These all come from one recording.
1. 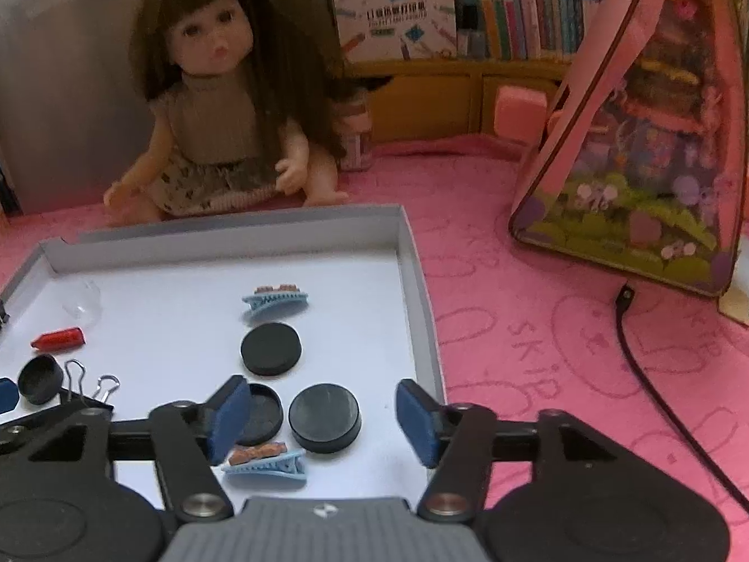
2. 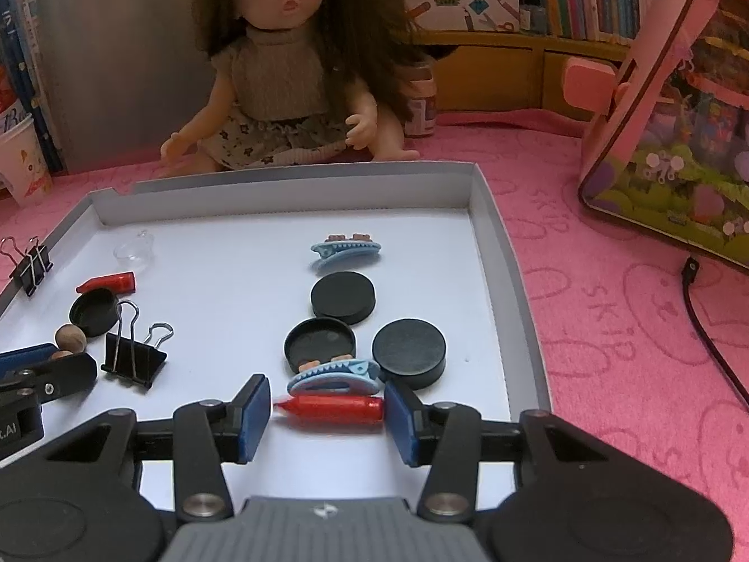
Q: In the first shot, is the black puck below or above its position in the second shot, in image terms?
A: below
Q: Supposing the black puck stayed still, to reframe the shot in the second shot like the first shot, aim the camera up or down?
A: up
